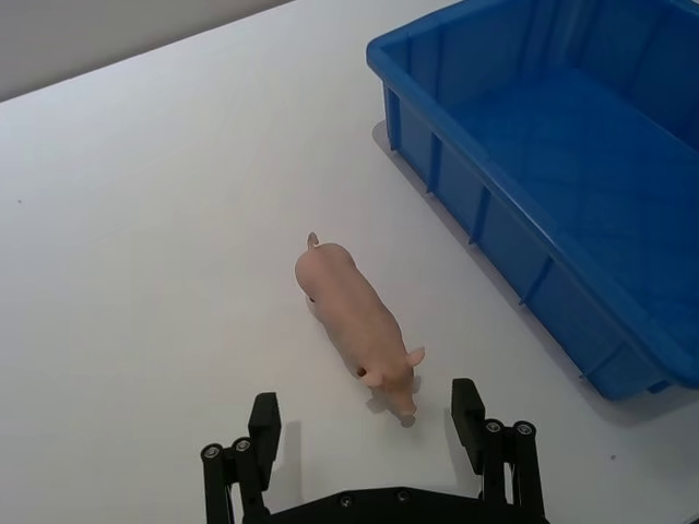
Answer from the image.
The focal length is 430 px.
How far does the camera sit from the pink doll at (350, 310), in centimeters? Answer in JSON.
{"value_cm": 19.7}
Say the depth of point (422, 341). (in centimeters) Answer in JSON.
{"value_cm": 23.0}
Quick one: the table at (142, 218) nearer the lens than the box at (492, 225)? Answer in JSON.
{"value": false}
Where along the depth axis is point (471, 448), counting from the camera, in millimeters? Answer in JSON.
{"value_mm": 159}
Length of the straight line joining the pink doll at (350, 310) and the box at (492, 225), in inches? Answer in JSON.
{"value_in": 3.5}
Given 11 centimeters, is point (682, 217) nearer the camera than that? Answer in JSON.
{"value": false}
